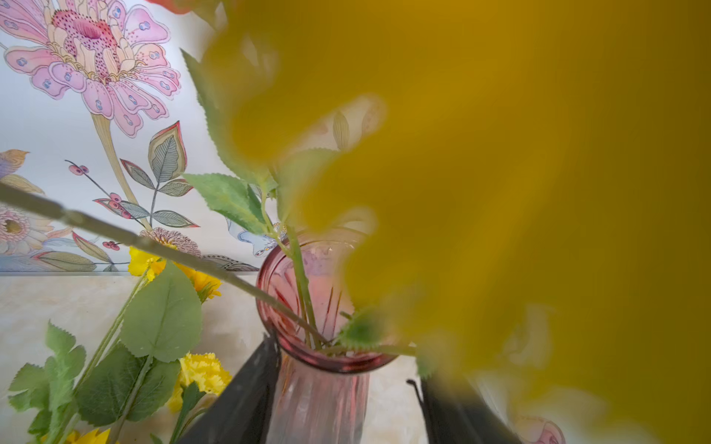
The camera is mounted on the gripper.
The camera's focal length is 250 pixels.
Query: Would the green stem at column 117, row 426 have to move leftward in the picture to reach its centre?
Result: no
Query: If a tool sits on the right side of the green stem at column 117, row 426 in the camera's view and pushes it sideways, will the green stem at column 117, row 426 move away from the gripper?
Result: yes
